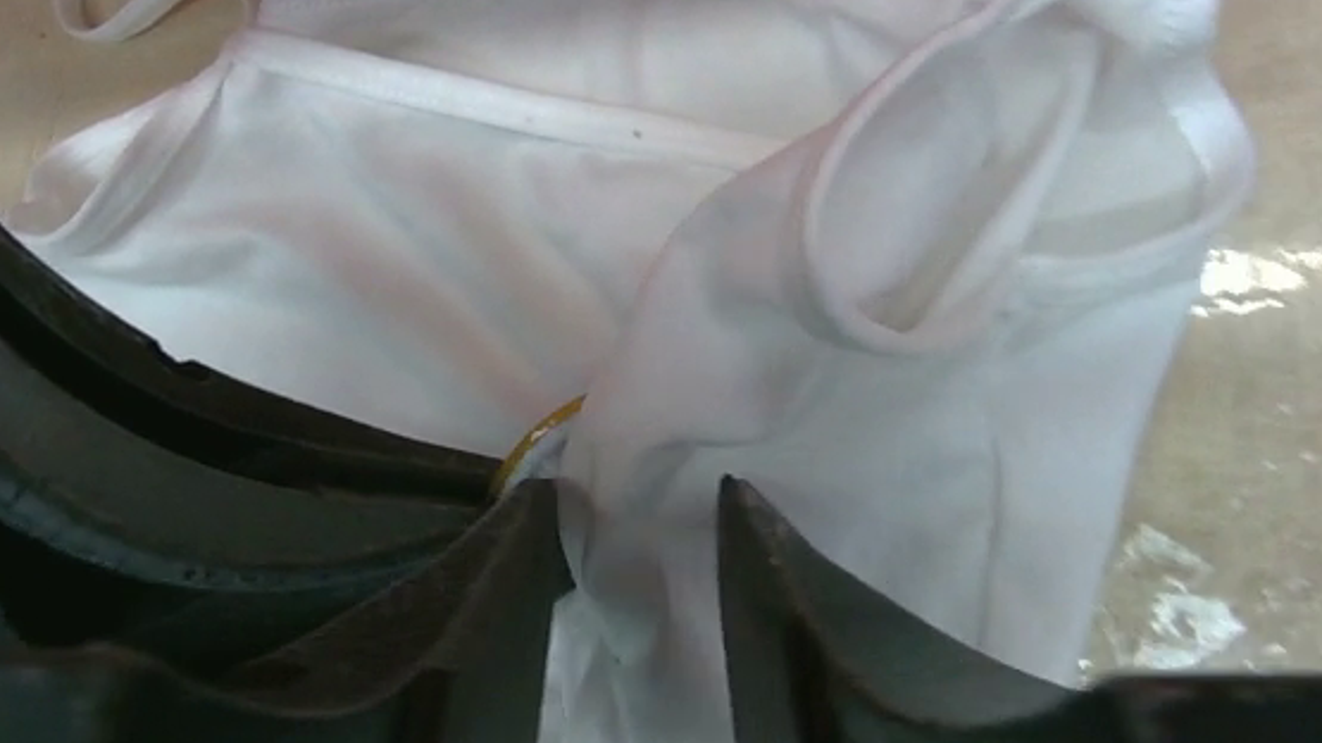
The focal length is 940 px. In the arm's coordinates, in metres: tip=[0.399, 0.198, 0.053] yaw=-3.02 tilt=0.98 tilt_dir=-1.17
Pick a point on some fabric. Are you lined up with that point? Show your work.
Fabric: pixel (853, 208)
Spot straight below the gripper: (660, 495)
Gap right in the picture ≈ 0.034 m
Gap up in the picture ≈ 0.046 m
Picture right, in the arm's axes = (cos(yaw), sin(yaw)) = (cos(-3.02), sin(-3.02)) = (-0.993, -0.121)
Picture up, in the arm's axes = (-sin(yaw), cos(yaw)) = (0.121, -0.993)
Move = gap right × picture right + gap up × picture up = 0.034 × (-0.993, -0.121) + 0.046 × (0.121, -0.993) = (-0.028, -0.050) m
New position = tip + move = (0.399, 0.198) + (-0.028, -0.050) = (0.371, 0.148) m
Length of the move = √((-0.028)² + (-0.050)²) = 0.057 m
Lined up (within 0.02 m)? 0.057 ≥ 0.02, so no
